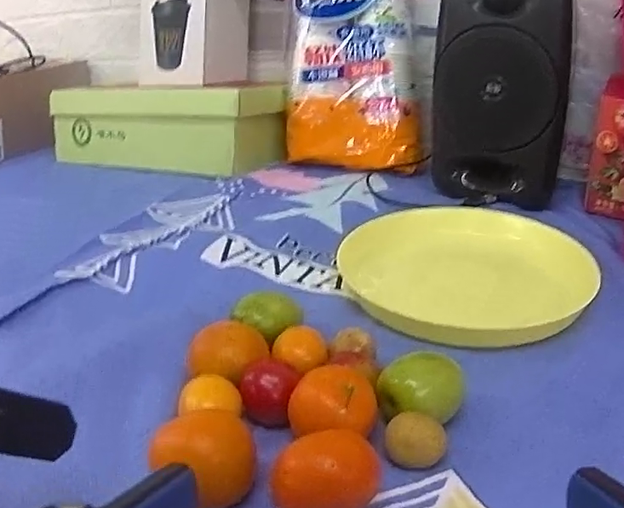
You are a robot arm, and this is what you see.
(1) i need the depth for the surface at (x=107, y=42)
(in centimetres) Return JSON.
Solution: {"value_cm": 87.4}
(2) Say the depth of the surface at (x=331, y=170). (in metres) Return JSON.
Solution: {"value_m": 0.672}
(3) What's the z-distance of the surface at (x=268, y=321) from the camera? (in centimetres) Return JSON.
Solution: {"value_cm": 35.6}
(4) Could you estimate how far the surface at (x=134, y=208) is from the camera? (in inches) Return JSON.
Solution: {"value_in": 23.0}
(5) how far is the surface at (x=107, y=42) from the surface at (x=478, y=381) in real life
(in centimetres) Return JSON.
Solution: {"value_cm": 77.3}
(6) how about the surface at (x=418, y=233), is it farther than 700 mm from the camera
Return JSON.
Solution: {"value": false}
